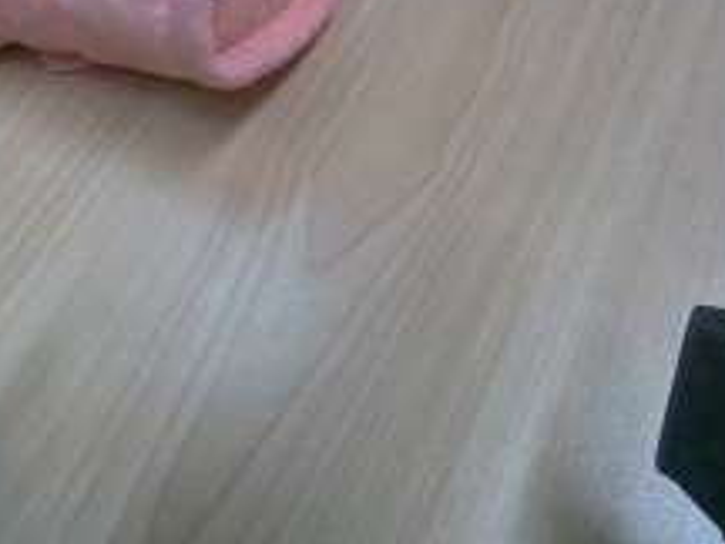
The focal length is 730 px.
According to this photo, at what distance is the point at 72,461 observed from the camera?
0.384 ft

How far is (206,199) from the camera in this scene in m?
0.15

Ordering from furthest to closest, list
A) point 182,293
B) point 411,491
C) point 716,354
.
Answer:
1. point 182,293
2. point 411,491
3. point 716,354

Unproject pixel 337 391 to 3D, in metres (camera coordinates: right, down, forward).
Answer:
(-0.005, 0.020, 0.124)

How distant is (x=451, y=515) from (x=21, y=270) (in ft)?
0.31

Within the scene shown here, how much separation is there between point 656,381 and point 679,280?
21 mm

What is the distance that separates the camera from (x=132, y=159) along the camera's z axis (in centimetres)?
15.5

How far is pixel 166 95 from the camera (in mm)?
165

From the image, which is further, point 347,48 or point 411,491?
point 347,48

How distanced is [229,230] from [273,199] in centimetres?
1.1

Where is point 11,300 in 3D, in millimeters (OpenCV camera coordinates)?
(-69, 5, 135)

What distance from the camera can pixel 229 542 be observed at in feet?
0.36

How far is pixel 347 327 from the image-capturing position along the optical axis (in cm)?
13.1

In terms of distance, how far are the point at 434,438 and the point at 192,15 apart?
0.09 metres

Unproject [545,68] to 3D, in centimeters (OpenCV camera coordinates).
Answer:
(3.8, -4.3, 16.5)

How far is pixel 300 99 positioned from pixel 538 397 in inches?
3.25

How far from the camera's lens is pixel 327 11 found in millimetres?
172

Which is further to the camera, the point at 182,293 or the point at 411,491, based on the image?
the point at 182,293

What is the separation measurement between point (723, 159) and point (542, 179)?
3.3 centimetres

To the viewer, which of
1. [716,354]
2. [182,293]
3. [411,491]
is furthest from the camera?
[182,293]

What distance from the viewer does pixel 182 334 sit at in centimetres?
13.0

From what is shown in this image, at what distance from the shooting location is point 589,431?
4.72 inches

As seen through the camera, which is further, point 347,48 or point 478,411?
point 347,48
